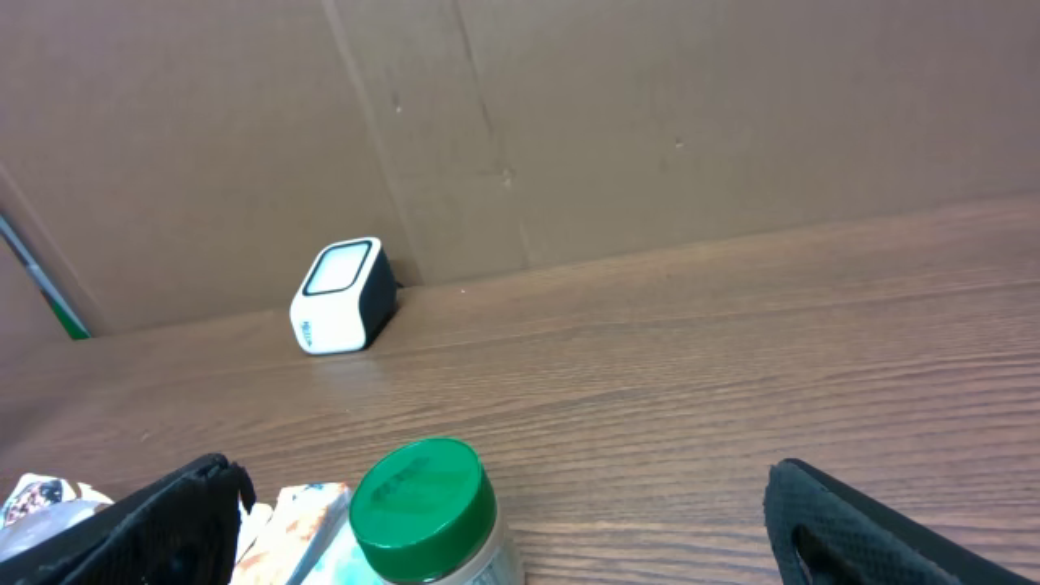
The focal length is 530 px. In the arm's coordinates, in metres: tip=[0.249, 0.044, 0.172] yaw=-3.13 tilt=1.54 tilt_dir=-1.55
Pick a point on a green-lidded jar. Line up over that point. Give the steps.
Green-lidded jar: at (428, 522)
Spot straight below the gripper: below the picture
Error right in the picture ~ -0.066 m
Error up in the picture ~ 0.090 m
Picture right, in the arm's axes = (cos(yaw), sin(yaw)) = (cos(-3.13), sin(-3.13)) = (-1.000, -0.012)
Picture up, in the arm's axes = (-sin(yaw), cos(yaw)) = (0.012, -1.000)
Move = error right * picture right + error up * picture up = -0.066 * (-1.000, -0.012) + 0.090 * (0.012, -1.000) = (0.067, -0.089) m
Target = tip + move = (0.249, 0.044) + (0.067, -0.089) = (0.316, -0.045) m
Length of the move = sqrt(0.067**2 + (-0.089)**2) = 0.111 m
Lined up already (within 0.02 m)? 0.111 >= 0.02, so no
